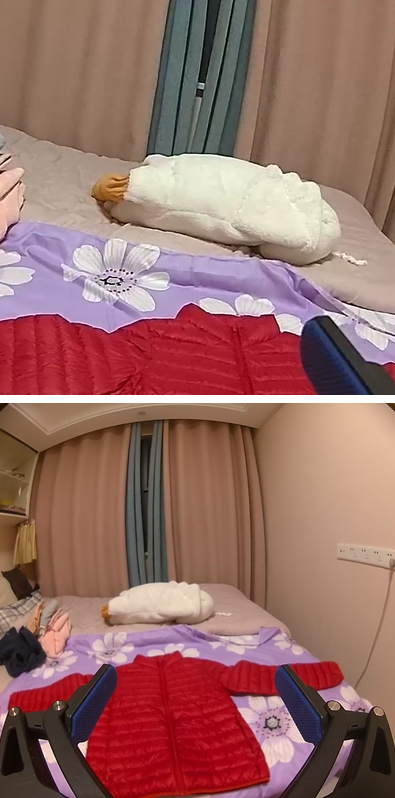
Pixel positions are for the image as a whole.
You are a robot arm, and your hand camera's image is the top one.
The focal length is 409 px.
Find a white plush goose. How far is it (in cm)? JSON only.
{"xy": [220, 203], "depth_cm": 89.9}
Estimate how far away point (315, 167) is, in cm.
155.1
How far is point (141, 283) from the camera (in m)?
0.82
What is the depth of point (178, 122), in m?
1.60
